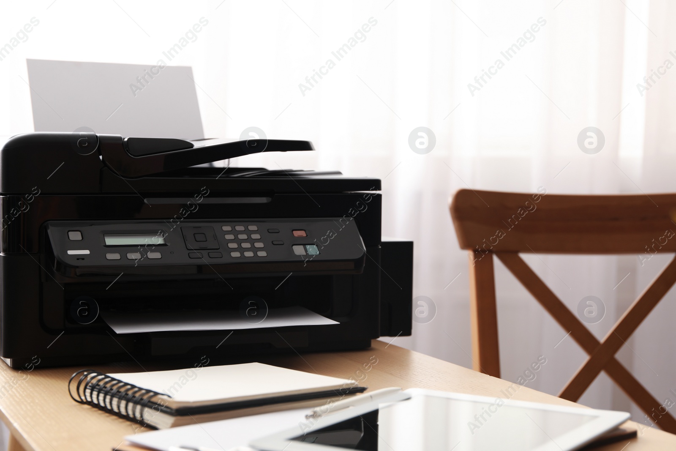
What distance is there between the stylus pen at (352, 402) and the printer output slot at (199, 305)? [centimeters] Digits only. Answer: 24.9
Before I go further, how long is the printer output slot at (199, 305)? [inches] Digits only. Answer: 11.0
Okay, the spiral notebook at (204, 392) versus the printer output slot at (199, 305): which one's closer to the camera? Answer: spiral notebook
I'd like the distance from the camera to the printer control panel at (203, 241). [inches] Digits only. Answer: 33.1
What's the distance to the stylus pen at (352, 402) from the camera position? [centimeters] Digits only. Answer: 68.0
